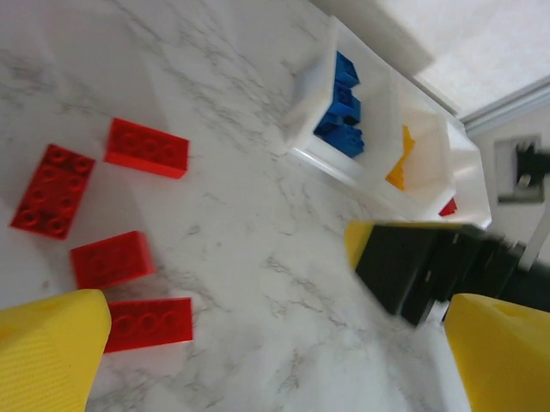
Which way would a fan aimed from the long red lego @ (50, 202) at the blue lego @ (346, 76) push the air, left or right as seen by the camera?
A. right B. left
A. right
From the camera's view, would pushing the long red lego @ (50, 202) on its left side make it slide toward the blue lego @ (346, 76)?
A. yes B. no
A. yes
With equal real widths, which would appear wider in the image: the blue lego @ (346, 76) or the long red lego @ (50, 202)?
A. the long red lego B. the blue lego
A. the long red lego
